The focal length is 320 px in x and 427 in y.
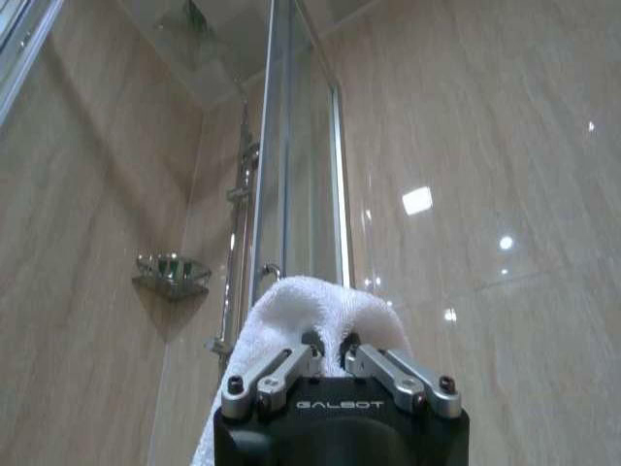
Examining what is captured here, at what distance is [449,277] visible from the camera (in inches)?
36.67

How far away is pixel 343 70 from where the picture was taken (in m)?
1.454

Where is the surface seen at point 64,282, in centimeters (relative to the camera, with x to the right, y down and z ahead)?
(-84.9, 11.2, 105.6)

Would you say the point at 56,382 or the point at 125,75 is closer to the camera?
the point at 56,382

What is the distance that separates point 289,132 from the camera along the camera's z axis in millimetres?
885

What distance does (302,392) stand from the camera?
142mm

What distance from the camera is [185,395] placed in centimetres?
121.1

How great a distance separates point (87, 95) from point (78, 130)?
0.452ft

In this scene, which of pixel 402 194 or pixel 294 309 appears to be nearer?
pixel 294 309

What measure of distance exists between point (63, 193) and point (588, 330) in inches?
63.15

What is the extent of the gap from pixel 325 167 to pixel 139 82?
1002mm

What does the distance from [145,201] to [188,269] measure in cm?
31.0

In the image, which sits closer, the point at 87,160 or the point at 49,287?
the point at 49,287

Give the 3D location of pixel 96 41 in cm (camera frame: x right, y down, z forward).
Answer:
(-94.4, -63.5, 134.7)

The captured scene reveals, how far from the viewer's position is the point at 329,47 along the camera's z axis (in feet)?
5.109

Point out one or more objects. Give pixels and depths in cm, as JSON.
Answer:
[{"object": "towel", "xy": [310, 311], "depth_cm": 21.0}]

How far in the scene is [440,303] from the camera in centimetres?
92.0

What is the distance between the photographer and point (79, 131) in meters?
1.200
